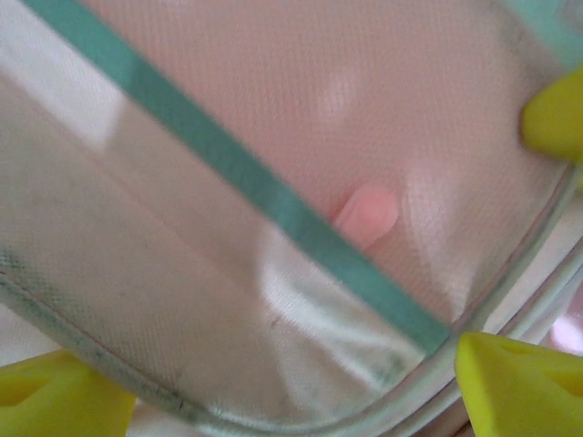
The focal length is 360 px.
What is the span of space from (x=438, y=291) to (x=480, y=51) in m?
0.075

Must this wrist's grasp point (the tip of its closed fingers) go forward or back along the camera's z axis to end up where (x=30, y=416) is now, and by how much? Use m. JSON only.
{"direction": "back", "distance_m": 0.036}

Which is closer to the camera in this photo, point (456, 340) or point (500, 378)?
point (500, 378)

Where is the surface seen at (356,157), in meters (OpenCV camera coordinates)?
(0.018, -0.017, 0.101)

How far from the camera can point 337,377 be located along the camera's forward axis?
0.347ft

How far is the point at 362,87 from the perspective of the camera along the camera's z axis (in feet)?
0.333

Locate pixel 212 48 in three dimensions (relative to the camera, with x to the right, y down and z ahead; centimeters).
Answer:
(-2.1, -4.4, 9.4)

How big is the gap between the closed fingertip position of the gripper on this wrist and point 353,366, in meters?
0.023

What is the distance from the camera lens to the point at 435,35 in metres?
0.107

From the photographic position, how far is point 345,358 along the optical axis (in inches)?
4.15

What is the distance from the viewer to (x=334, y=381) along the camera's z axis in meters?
0.106

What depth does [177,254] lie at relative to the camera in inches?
3.74

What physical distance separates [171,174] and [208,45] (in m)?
0.035

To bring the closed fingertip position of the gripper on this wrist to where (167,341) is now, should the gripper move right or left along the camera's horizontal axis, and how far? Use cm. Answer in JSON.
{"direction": "left", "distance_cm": 3.5}

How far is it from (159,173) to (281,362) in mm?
63

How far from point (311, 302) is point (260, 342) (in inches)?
0.72

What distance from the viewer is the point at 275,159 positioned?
0.319 feet

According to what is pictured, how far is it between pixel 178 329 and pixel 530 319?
113 mm

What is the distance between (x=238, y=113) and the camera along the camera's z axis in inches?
3.74

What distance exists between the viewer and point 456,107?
0.107 metres

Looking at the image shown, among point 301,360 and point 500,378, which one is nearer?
point 500,378

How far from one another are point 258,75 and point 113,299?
7.0 centimetres

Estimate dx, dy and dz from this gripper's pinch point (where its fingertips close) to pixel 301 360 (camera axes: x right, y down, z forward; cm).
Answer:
(0.1, 0.7, 1.0)

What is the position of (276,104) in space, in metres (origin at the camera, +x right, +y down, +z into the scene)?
(-0.004, -0.030, 0.097)
